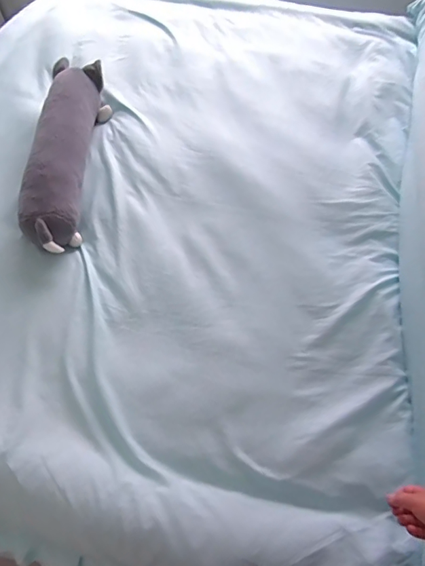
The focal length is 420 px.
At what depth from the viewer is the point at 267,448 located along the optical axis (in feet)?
2.472

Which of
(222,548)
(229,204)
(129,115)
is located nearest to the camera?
(222,548)

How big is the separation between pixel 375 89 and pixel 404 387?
92.4 cm

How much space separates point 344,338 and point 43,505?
0.627 m

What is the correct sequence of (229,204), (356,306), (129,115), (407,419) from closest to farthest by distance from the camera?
1. (407,419)
2. (356,306)
3. (229,204)
4. (129,115)

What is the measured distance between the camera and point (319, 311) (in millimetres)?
892

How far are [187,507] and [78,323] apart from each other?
414mm

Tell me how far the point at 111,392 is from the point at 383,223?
73.4cm

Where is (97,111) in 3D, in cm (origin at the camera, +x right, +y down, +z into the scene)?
(-33.0, -49.2, 121.0)

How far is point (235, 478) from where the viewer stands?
2.424 feet

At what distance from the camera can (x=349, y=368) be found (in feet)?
2.733

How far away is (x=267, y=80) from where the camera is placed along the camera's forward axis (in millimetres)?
1288

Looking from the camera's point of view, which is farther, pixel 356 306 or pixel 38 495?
pixel 356 306

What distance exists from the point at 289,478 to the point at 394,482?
0.183 m

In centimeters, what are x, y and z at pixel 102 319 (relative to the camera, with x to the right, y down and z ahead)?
(-23.3, 7.7, 88.9)

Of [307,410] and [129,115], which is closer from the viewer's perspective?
[307,410]

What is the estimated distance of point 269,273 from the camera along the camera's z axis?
3.099ft

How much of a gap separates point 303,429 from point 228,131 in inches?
32.86

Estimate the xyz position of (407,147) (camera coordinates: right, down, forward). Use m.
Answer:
(0.529, -0.367, 1.143)

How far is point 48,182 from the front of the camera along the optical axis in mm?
946

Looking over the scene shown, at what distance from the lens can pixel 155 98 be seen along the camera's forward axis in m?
1.271

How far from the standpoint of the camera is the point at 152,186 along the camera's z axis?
42.91 inches

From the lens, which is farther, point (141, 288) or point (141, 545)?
point (141, 288)
